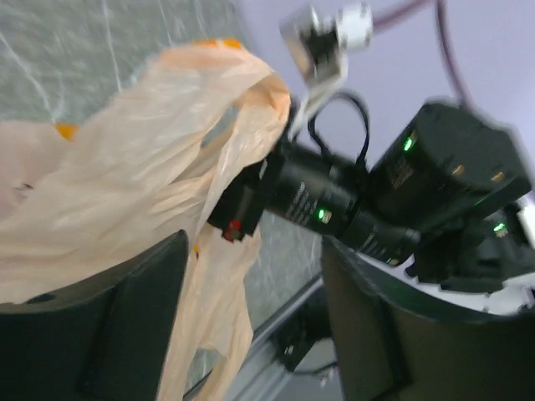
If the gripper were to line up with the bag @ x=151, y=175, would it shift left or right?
left
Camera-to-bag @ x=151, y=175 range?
18.0cm
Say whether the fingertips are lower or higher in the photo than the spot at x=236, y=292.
higher
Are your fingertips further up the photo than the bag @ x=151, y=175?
no
